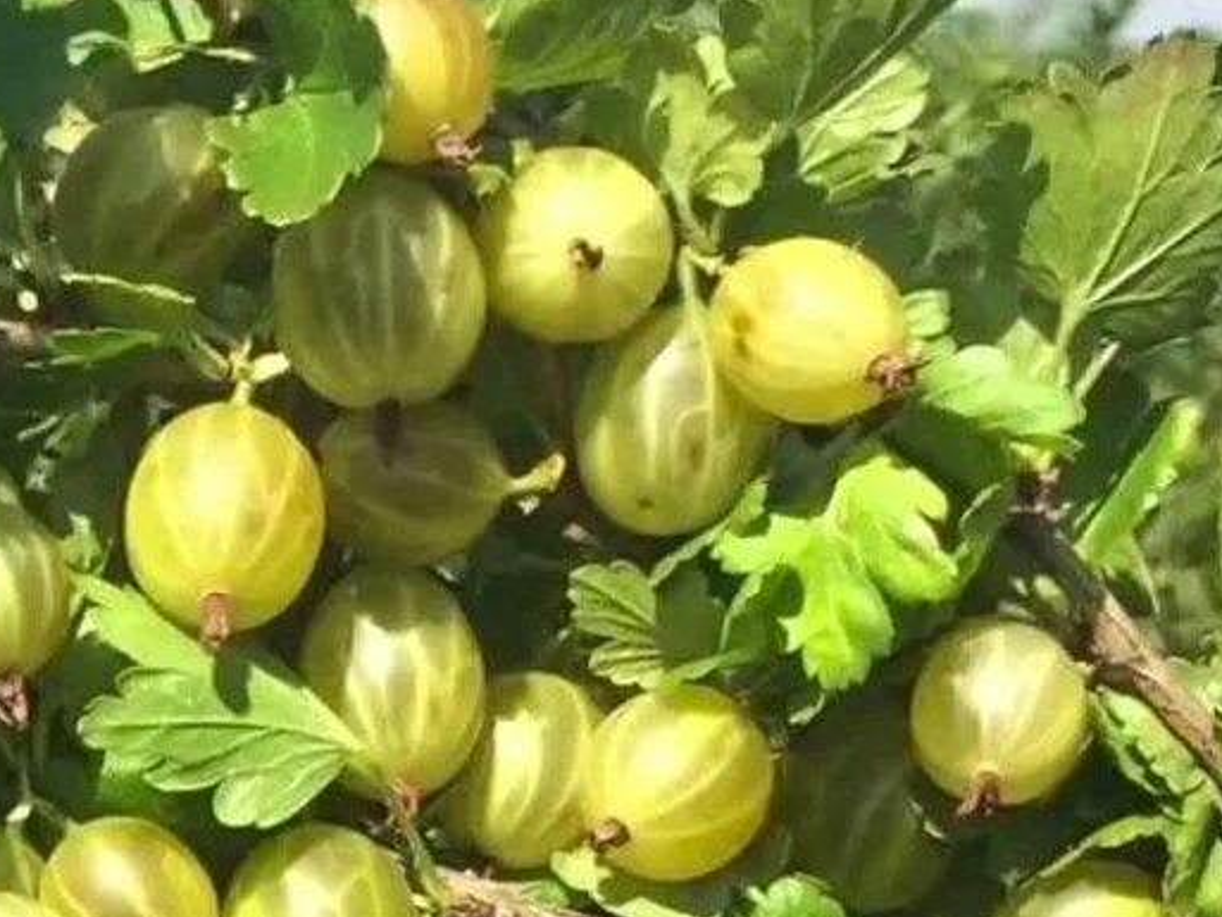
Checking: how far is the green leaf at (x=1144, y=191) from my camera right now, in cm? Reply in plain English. From the viewpoint of this photo, the green leaf at (x=1144, y=191) is 42.3 centimetres away.
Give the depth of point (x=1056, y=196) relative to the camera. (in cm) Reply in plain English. In this image, the depth of point (x=1056, y=196) is roughly 42.5 centimetres.
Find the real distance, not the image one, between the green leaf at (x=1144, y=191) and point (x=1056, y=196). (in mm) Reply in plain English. The green leaf at (x=1144, y=191) and point (x=1056, y=196) are 9 millimetres apart.
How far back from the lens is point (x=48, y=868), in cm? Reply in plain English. Point (x=48, y=868) sits 40.8 centimetres from the camera.
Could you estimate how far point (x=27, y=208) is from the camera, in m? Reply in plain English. The distance from the camera to point (x=27, y=208) is 0.413 metres.
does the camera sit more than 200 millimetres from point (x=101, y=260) yes
